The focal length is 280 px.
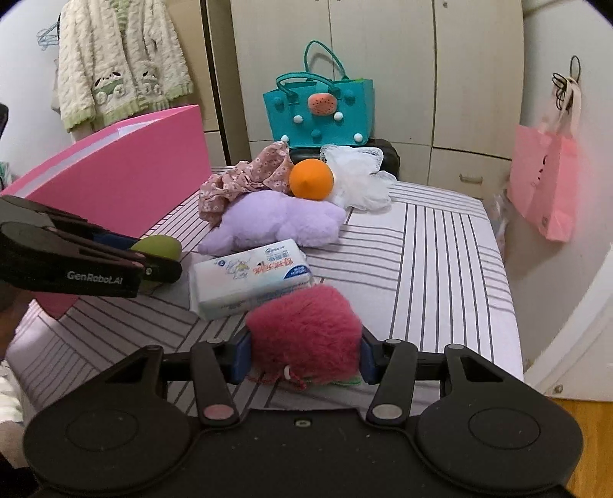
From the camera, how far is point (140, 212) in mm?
272

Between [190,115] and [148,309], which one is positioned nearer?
[148,309]

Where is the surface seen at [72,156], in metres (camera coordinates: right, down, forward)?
(-0.358, -0.169, 0.311)

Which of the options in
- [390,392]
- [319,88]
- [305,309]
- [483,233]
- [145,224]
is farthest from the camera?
[319,88]

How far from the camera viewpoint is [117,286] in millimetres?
124

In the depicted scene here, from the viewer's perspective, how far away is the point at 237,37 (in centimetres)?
77.3

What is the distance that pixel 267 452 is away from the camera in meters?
0.045

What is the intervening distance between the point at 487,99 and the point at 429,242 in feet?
2.989

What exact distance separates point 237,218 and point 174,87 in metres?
1.053

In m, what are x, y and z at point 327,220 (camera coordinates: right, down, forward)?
(0.020, -0.035, 0.221)

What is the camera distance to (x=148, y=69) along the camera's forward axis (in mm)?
796

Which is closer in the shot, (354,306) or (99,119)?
(354,306)

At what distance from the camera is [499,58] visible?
0.599 metres

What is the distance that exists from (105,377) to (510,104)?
3.896ft

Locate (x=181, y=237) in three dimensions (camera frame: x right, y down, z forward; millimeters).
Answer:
(-123, -28, 271)

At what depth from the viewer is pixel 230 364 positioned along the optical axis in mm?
98

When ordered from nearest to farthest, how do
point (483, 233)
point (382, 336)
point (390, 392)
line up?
1. point (390, 392)
2. point (382, 336)
3. point (483, 233)

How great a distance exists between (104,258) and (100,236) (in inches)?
3.10

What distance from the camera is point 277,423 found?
0.177 ft

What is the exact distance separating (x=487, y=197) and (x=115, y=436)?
124.5 cm

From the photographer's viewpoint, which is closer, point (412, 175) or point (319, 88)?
point (319, 88)

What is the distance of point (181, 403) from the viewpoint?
13.7cm

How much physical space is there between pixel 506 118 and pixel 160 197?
43.46 inches
